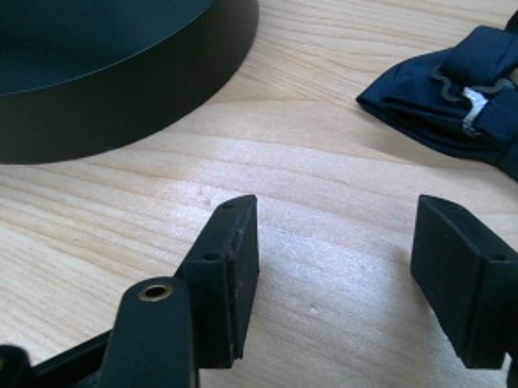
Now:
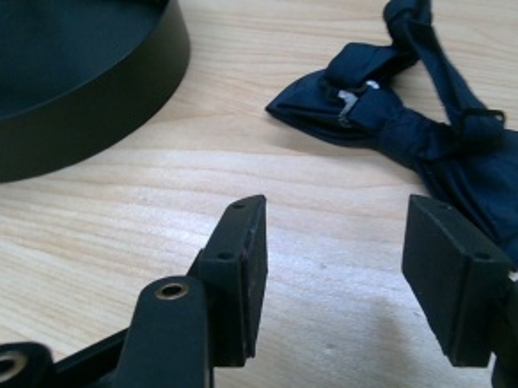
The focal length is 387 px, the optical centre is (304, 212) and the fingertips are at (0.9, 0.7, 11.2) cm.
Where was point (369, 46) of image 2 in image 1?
[504, 33]
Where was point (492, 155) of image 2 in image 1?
out of view
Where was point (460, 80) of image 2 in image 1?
out of view
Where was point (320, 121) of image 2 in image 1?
[431, 123]
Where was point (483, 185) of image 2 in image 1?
out of view
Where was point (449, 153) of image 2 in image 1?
out of view
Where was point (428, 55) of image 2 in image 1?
out of view
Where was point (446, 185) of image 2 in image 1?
out of view
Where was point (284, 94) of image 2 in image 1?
[381, 83]
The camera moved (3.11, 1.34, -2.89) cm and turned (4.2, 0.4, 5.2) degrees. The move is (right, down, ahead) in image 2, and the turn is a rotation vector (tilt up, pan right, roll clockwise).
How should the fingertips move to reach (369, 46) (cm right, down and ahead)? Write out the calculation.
In image 1: (504, 33)
Lens distortion: small
With the camera's turn undone = (504, 33) rotated by (-4.2, -0.4, -5.2) degrees = (479, 50)
Shift in x = 479 - 369 = 110 px
Pixels from centre = 479 - 304 = 175 px
Depth = (focal length * move right - pixels from centre * move ahead) / shift = (387 * 3.11 - 175 * (-2.89)) / 110 = (1203.57 - (-505.75)) / 110 = 1709.32 / 110 = 15.5 cm
Right of the camera = (x - centre x) * depth / focal length = (369 - 304) * 15.5 / 387 = 2.6 cm
Down from the camera = (y - centre y) * depth / focal length = (46 - 212) * 15.5 / 387 = -6.6 cm
From the fingertips = (right, down, depth) - fingertips = (2.6, -6.6, 15.5) - (0.9, 0.7, 11.2) = (1.7, -7.3, 4.3) cm
Is that point where the fingertips would close? no
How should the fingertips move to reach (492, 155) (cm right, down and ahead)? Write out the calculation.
In image 1: out of view, so can't triangulate
Depth ≈ 13.2 cm
Right of the camera = (x - centre x) * depth / focal length = (492 - 304) * 13.2 / 387 = 6.4 cm
Down from the camera = (y - centre y) * depth / focal length = (155 - 212) * 13.2 / 387 = -1.9 cm
From the fingertips = (right, down, depth) - fingertips = (6.4, -1.9, 13.2) - (0.9, 0.7, 11.2) = (5.5, -2.6, 2.0) cm
Is that point where the fingertips would close? no
